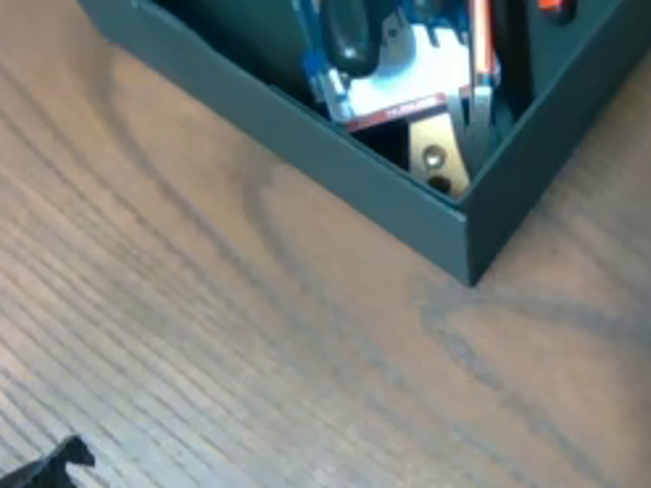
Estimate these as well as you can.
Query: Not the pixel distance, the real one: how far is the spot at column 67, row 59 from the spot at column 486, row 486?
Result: 26.0 cm
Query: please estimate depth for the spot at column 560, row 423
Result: 31.6 cm
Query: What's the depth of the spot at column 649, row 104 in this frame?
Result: 35.2 cm
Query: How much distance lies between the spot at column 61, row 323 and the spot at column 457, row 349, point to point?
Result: 15.7 cm
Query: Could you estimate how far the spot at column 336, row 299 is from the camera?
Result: 34.8 cm
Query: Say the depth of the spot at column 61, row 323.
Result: 36.4 cm
